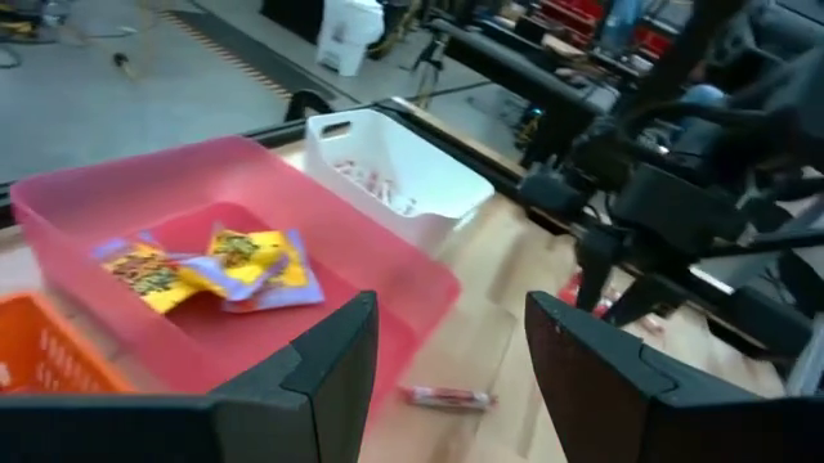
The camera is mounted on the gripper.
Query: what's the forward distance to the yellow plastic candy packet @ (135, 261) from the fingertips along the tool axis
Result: About 17.6 centimeters.
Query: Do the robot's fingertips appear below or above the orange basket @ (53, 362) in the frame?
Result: In the frame, the robot's fingertips are above the orange basket @ (53, 362).
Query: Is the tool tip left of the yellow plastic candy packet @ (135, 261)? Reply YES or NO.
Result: NO.
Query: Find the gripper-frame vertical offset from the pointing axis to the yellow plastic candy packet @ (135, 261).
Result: It's 6.4 centimeters down in the gripper's frame.
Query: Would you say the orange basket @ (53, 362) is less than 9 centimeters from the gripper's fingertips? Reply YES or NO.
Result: NO.
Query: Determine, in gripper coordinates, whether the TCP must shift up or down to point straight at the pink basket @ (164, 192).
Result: To aim directly at the pink basket @ (164, 192), the end effector must shift, in its own frame, down.
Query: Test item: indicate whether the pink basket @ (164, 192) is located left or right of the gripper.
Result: It's left for the pink basket @ (164, 192).
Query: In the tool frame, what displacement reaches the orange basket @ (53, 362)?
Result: You'd move 19.4 centimeters left, 7.7 centimeters down and 7.8 centimeters forward.
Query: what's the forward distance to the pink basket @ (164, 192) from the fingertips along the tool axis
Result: Around 24.1 centimeters to go.
